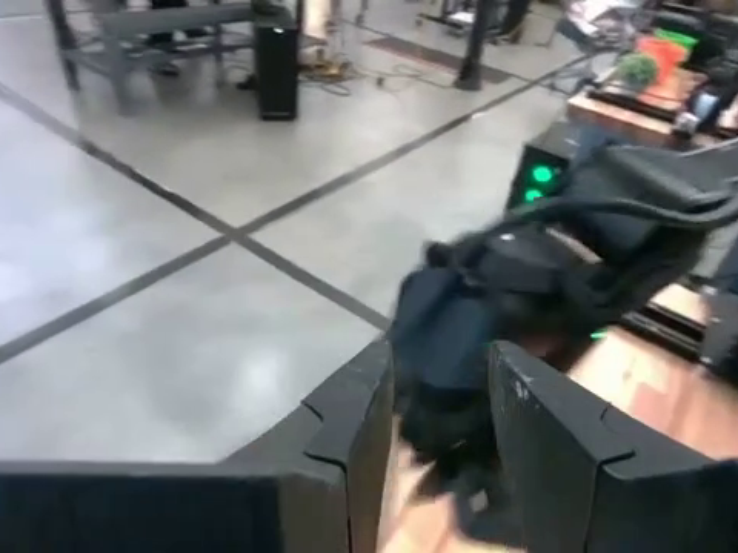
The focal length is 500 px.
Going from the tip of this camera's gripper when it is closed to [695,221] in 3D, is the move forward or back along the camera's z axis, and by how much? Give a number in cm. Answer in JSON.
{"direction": "forward", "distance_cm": 12.3}

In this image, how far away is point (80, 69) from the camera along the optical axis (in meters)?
3.64

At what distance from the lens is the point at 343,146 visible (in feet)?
10.55

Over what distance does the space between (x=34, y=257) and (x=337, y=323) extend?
126.7cm

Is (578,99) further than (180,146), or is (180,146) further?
(180,146)

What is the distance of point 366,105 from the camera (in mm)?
3811

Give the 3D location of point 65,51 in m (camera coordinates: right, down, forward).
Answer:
(-1.951, -1.451, 3.319)

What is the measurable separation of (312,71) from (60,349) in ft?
10.73

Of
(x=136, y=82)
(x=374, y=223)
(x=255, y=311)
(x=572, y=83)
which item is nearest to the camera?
(x=255, y=311)

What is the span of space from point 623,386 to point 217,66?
403.9 centimetres

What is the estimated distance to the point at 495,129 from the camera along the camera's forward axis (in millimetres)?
3698

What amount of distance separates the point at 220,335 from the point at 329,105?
2418 mm

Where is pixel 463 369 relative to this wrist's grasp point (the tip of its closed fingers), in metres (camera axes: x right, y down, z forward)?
(0.029, 0.026, 0.134)

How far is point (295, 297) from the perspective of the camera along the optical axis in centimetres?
203.9

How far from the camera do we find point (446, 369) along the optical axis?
0.25 m

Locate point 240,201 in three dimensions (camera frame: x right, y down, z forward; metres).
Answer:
(-0.648, -0.378, 2.578)

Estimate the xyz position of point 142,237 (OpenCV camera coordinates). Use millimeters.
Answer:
(-1000, -173, 2264)

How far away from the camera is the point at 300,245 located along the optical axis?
232.5cm

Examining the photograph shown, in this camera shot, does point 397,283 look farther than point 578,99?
Yes

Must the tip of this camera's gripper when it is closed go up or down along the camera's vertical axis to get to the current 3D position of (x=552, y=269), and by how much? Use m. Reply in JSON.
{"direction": "up", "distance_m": 0.023}

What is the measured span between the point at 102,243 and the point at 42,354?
2.089ft

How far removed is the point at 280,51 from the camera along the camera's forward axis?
3.17 metres

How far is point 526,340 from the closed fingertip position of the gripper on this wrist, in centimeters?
15.0

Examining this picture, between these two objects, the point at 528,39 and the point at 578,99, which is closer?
the point at 578,99

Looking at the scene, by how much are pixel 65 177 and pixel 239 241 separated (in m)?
1.04

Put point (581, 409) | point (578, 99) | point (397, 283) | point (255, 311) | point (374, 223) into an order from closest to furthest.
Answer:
point (581, 409) → point (578, 99) → point (255, 311) → point (397, 283) → point (374, 223)

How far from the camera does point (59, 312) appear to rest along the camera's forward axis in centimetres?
185.6
